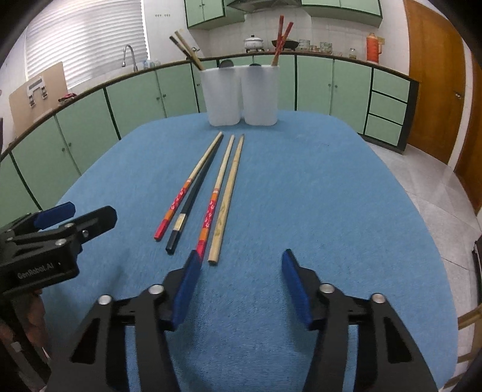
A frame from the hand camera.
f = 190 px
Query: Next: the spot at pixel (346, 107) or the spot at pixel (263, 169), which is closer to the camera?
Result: spot at pixel (263, 169)
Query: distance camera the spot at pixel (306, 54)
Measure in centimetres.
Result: 121.5
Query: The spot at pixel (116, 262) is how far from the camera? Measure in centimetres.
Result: 14.2
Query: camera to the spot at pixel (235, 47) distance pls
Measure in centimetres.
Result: 191.0
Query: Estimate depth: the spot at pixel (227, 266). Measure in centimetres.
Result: 13.6
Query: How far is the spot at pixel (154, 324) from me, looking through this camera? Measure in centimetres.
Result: 5.3
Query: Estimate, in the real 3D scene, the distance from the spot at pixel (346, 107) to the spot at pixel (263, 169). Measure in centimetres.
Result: 172.6
